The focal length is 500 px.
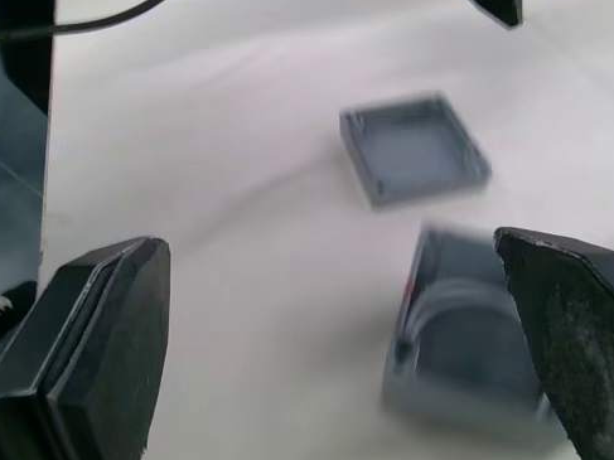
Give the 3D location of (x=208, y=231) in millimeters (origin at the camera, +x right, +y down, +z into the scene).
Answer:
(-55, 1, 278)

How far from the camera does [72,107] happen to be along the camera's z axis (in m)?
0.36

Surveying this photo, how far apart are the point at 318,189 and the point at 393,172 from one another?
0.148 ft

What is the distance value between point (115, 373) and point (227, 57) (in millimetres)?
354

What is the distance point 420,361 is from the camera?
0.18 metres

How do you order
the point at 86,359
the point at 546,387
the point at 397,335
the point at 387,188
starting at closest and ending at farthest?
the point at 86,359
the point at 546,387
the point at 397,335
the point at 387,188

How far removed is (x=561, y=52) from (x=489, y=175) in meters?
0.16

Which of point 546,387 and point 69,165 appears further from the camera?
point 69,165

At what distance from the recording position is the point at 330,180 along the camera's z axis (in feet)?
0.98

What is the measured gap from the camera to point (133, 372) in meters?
0.07

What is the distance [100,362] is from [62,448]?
11 mm

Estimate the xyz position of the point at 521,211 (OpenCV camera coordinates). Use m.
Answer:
(0.120, -0.011, 0.281)

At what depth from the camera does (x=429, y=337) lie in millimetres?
186

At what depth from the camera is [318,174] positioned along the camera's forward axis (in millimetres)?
303

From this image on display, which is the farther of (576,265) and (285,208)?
(285,208)

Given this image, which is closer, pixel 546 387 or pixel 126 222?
pixel 546 387

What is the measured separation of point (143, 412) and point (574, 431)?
0.219ft

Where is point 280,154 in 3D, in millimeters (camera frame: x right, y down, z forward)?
(-17, -48, 316)

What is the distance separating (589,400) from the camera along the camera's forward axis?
74 mm

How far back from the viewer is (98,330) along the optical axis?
64mm

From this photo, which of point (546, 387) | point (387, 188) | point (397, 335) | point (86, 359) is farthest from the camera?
point (387, 188)

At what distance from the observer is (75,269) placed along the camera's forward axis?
0.239ft
